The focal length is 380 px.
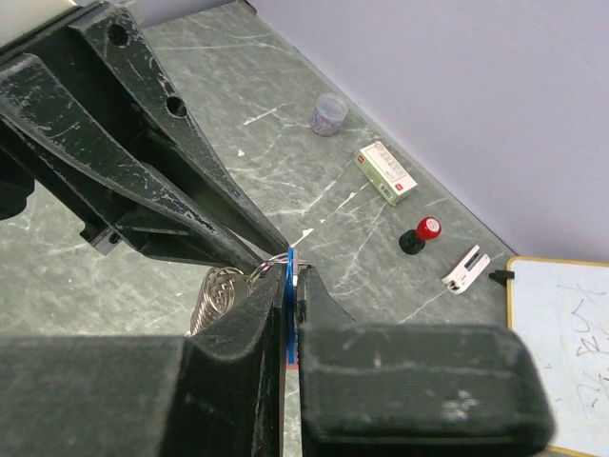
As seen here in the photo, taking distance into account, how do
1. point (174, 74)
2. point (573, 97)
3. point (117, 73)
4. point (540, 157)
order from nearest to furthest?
point (117, 73) → point (573, 97) → point (540, 157) → point (174, 74)

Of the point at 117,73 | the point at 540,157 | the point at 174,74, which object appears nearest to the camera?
the point at 117,73

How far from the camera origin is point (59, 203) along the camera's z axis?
0.51 m

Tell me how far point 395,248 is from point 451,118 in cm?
25.8

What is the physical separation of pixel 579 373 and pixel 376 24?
2.146ft

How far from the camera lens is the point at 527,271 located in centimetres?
64.4

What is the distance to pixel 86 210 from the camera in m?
0.18

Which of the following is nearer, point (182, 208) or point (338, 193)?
point (182, 208)

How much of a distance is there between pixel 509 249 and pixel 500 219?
0.210 ft

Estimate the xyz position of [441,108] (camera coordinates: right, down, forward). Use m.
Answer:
(0.234, -0.213, 0.674)

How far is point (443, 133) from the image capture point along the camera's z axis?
2.296 ft

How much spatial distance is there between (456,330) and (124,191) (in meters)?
0.14

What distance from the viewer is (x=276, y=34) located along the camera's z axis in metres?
0.81

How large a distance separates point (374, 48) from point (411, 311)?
1.575 ft

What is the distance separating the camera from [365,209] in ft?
2.17

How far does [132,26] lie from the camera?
0.15 m

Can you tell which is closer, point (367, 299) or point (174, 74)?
point (367, 299)

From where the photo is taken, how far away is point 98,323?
0.46 m

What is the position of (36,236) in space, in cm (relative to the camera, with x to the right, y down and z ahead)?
(-35.8, 1.4, 48.2)

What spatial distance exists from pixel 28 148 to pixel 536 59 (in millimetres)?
620

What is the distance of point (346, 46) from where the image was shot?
2.394 feet

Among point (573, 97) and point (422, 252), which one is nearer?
point (573, 97)

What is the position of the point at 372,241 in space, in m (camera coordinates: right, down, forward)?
(0.103, 0.026, 0.635)
